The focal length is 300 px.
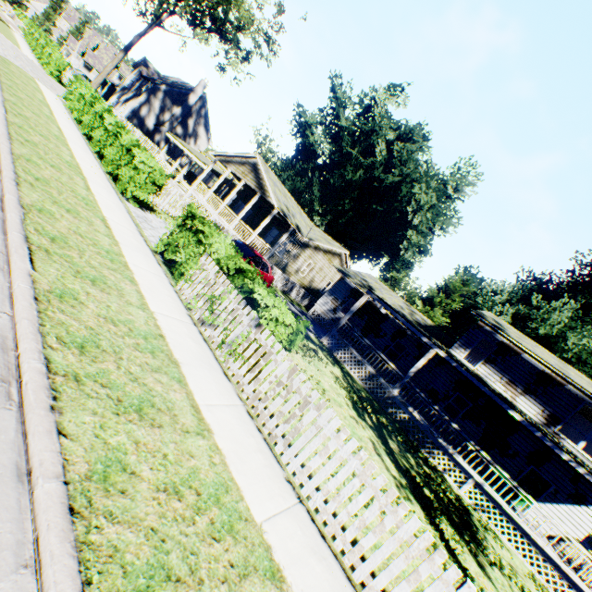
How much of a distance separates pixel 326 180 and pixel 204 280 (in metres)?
60.3

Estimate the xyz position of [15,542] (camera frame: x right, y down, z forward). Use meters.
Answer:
(-1.91, 1.68, 2.01)

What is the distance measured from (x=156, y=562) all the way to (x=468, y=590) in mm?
3507

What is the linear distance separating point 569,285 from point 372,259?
38248mm

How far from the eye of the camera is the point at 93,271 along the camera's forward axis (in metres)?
5.25

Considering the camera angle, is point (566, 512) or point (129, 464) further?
point (566, 512)

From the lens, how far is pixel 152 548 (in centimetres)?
247

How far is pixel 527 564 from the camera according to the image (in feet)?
39.0

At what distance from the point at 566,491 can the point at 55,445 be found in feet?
73.9

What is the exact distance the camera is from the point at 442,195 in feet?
142

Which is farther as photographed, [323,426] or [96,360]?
[323,426]

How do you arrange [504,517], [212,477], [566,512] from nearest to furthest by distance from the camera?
[212,477]
[504,517]
[566,512]

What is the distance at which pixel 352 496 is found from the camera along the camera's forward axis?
5934mm

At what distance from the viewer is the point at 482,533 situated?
428 inches

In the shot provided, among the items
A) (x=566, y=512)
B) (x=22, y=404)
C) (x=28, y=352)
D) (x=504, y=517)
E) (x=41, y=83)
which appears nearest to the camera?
(x=22, y=404)

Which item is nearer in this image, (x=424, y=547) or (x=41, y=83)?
(x=424, y=547)

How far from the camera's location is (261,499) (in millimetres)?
3852

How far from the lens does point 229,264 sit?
712cm

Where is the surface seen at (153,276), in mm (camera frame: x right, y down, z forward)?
(-3406, -474, 7055)

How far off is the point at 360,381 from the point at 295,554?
560 inches

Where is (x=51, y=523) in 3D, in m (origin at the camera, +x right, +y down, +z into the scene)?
(-1.76, 1.63, 2.13)

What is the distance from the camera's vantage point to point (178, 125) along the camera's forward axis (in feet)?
140

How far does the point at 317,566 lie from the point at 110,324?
4.28 metres
